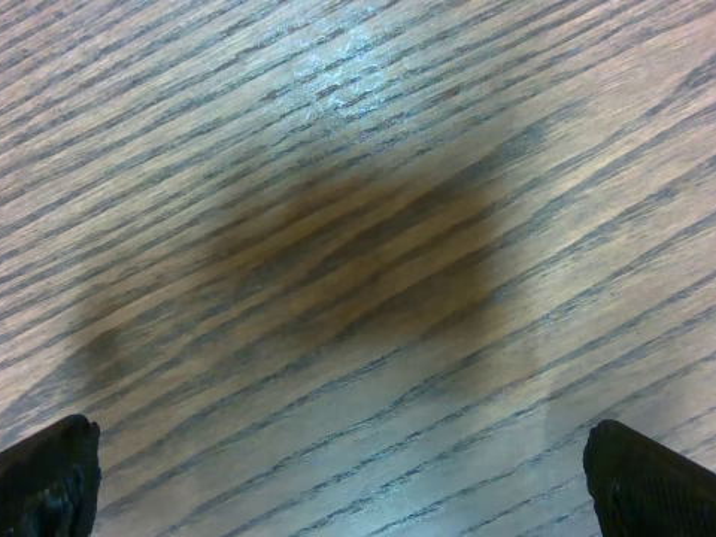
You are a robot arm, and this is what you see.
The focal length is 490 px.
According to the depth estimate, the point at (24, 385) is 113 millimetres from the camera.
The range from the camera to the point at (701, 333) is 112 millimetres.
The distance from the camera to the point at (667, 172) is 106 millimetres.
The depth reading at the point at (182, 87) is 102 millimetres.
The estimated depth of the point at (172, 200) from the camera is 106 millimetres.
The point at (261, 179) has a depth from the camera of 105 millimetres.
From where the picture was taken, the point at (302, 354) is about 112 millimetres away.
